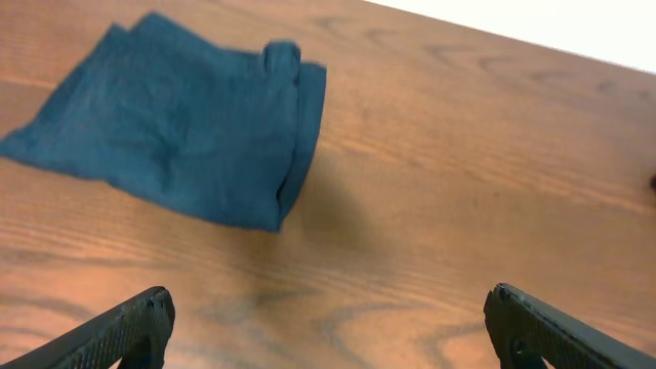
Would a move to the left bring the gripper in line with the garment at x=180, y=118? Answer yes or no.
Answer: yes
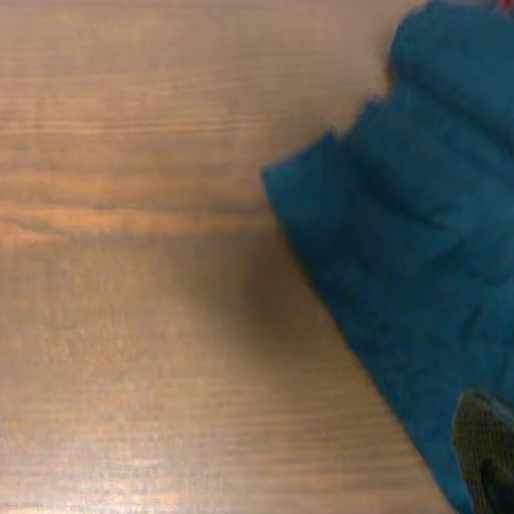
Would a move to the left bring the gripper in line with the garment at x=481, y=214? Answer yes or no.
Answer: no
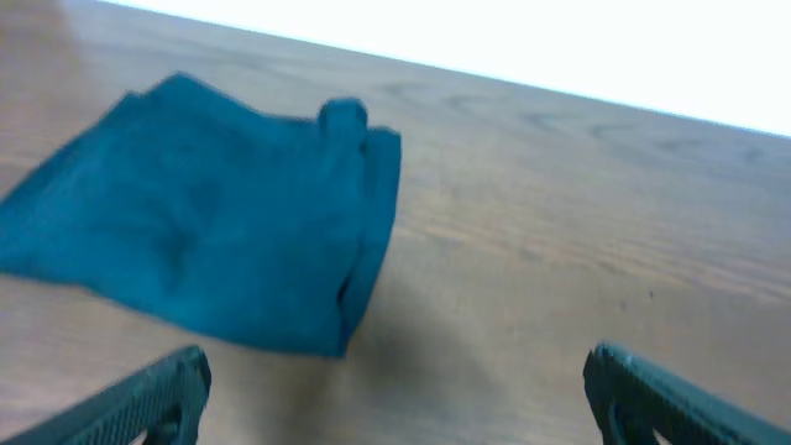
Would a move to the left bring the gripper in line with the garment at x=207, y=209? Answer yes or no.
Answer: yes
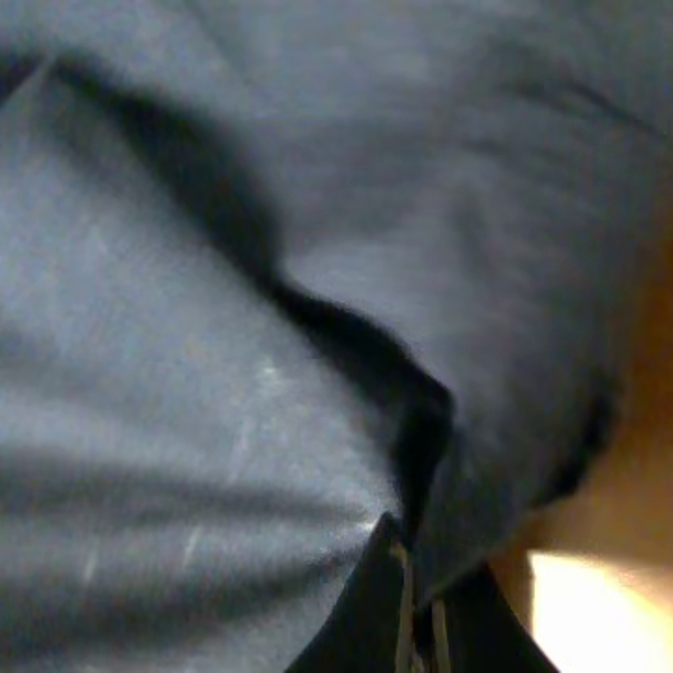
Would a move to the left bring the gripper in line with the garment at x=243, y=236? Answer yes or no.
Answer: yes
